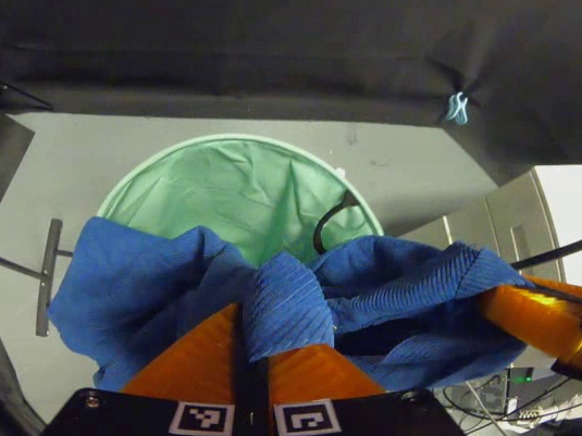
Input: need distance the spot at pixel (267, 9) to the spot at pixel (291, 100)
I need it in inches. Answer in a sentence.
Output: A string stretched from the spot at pixel (267, 9) to the spot at pixel (291, 100) would measure 14.7 in.
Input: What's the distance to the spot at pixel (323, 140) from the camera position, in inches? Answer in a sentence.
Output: The camera is separated from the spot at pixel (323, 140) by 40.8 in.
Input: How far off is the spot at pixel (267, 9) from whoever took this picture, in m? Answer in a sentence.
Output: From the lens, the spot at pixel (267, 9) is about 0.587 m away.
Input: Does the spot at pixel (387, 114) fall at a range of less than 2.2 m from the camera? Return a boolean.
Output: True
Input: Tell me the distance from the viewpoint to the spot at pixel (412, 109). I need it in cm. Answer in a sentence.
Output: From the viewpoint of this photo, the spot at pixel (412, 109) is 102.2 cm away.
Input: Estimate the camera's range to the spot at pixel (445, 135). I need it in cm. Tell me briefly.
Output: The depth of the spot at pixel (445, 135) is 114.6 cm.
